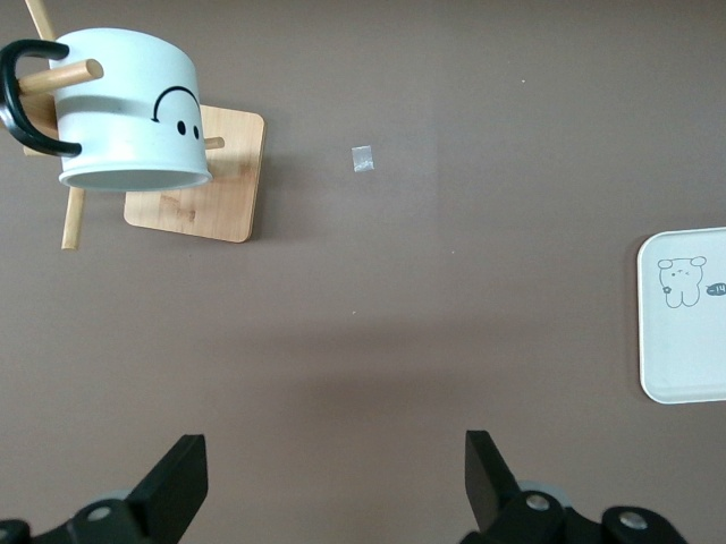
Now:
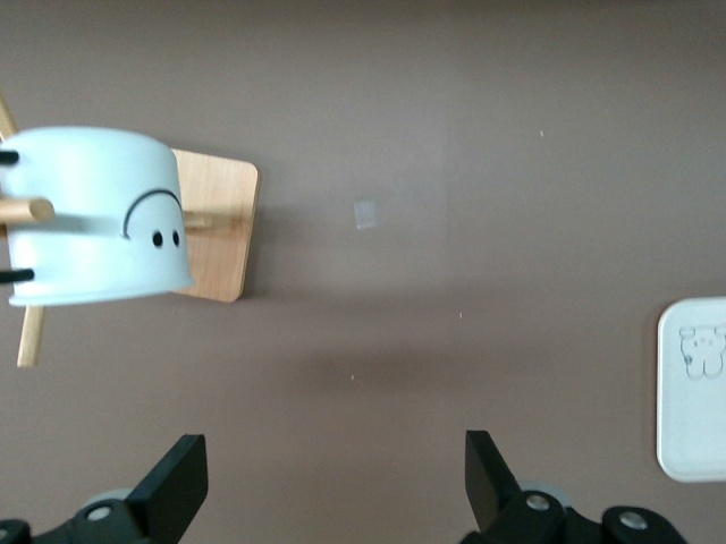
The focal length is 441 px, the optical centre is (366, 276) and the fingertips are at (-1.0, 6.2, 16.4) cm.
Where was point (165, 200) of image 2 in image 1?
[187, 97]
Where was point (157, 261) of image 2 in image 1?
[180, 145]
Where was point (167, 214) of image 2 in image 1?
[189, 110]
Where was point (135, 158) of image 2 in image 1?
[164, 57]
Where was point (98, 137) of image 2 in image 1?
[134, 37]
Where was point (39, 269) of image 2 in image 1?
[84, 143]
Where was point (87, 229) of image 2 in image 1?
[125, 110]
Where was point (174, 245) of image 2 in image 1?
[194, 137]
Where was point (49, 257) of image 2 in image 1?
[92, 133]
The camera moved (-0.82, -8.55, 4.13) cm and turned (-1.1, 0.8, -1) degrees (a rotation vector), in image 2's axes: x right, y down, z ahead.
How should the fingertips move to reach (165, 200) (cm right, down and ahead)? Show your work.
In image 1: (187, 97)
Lens distortion: small
Corrected for the turn = (187, 97) rotated by (1.1, -0.8, 1) degrees = (182, 83)
Parallax in y = 83 - 200 = -117 px
Pixels from centre = 83 - 276 = -193 px
Depth = (focal length × move down - pixels from centre × move ahead) / parallax = (441 × (-8.55) - (-193) × 4.13) / (-117) = (-3770.55 - (-797.09)) / (-117) = -2973.46 / (-117) = 25.4 cm
Right of the camera ≈ -11.7 cm
Down from the camera ≈ -4.5 cm
Offset = (right, down, depth) - fingertips = (-11.7, -4.5, 25.4) - (-1.0, 6.2, 16.4) = (-10.7, -10.7, 9.0) cm
Between the fingers? no
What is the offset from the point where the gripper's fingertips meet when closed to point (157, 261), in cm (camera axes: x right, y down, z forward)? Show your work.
In image 1: (180, 145)
Lens distortion: small
Corrected for the turn = (180, 145) rotated by (1.1, -0.8, 1) degrees = (174, 132)
Parallax in y = 132 - 261 = -129 px
Pixels from centre = 132 - 276 = -144 px
Depth = (focal length × move down - pixels from centre × move ahead) / parallax = (441 × (-8.55) - (-144) × 4.13) / (-129) = (-3770.55 - (-594.72)) / (-129) = -3175.83 / (-129) = 24.6 cm
Right of the camera = (x - centre x) × depth / focal length = (157 - 366) × 24.6 / 441 = -11.7 cm
Down from the camera = (y - centre y) × depth / focal length = (261 - 276) × 24.6 / 441 = -0.8 cm
Offset = (right, down, depth) - fingertips = (-11.7, -0.8, 24.6) - (-1.0, 6.2, 16.4) = (-10.7, -7.0, 8.2) cm
Between the fingers? no
